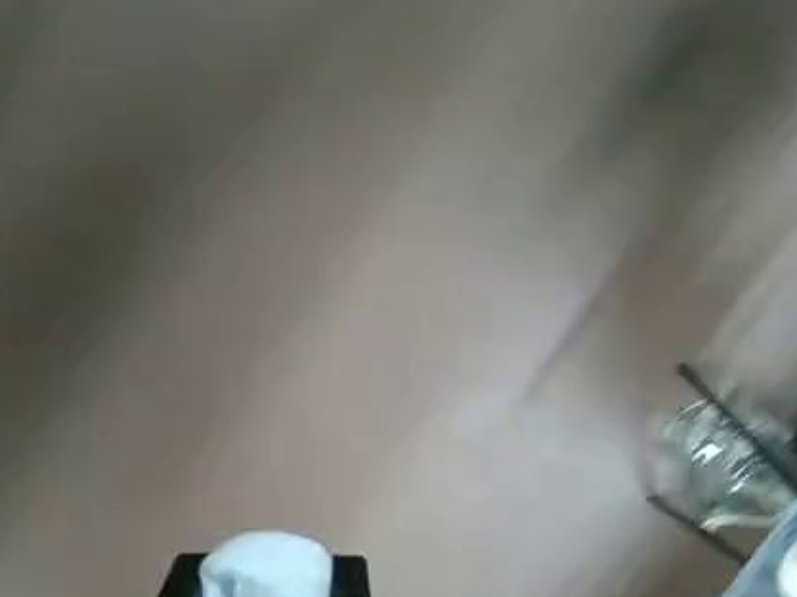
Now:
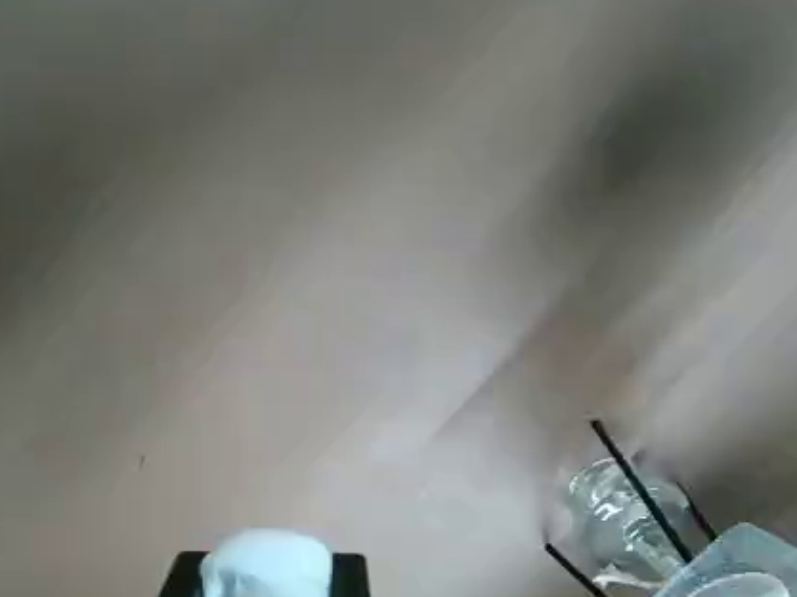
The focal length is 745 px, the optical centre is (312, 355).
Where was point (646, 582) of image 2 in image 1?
[759, 521]
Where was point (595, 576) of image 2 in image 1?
[704, 521]
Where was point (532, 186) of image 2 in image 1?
[583, 139]
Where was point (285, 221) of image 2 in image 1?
[344, 213]
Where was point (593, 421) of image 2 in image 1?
[680, 366]
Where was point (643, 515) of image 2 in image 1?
[745, 453]
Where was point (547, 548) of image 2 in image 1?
[651, 499]
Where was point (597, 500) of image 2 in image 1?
[695, 444]
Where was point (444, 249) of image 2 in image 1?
[503, 216]
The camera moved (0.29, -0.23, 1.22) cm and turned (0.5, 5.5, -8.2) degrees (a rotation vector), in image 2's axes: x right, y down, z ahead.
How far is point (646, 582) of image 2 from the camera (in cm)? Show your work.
Match in image 1: (759, 521)
Lens distortion: small
Without the rotation = (759, 521) rotated by (-0.5, -5.5, 8.2) degrees = (641, 574)
Disparity in y = 574 - 582 = -8 px, too small to triangulate
Depth ≈ 49.7 cm
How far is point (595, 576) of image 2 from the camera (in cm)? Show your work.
Match in image 1: (704, 521)
Lens distortion: small
Without the rotation = (704, 521) rotated by (-0.5, -5.5, 8.2) degrees = (591, 568)
Disparity in y = 568 - 576 = -8 px, too small to triangulate
Depth ≈ 52.6 cm
